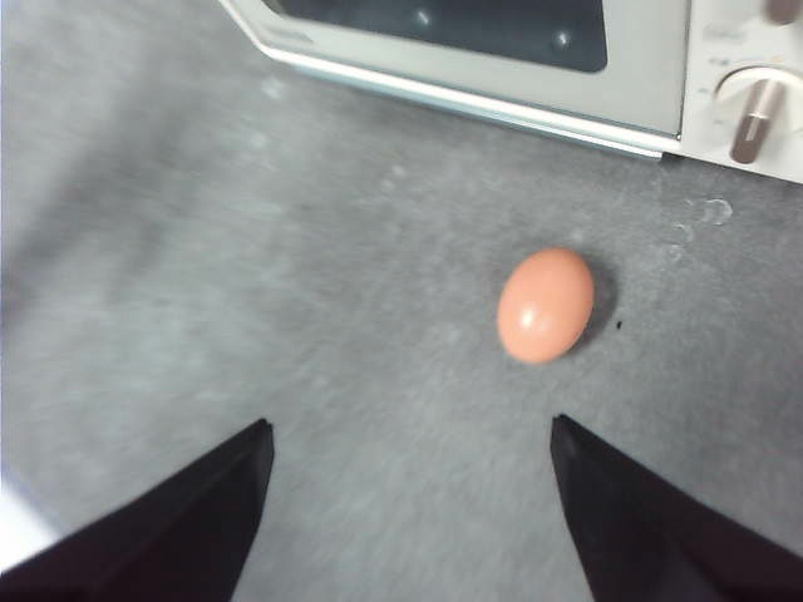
Give the straight-line distance between the egg and the tool tip. I need it in centimetres. No need to be exact.
16 centimetres.
